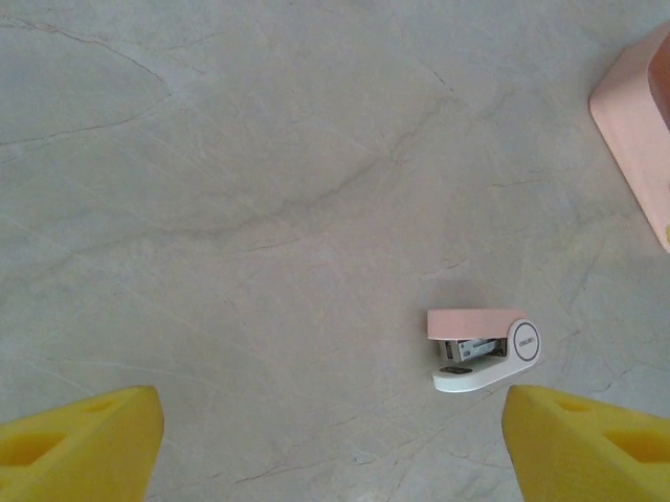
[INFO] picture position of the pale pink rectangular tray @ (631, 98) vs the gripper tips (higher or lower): Higher.
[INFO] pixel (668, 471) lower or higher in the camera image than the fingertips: Lower.
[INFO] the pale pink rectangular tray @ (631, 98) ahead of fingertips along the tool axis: 26 cm.
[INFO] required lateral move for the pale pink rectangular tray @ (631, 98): Right.
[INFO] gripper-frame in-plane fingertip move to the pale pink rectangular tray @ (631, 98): Right 23 cm, up 4 cm.
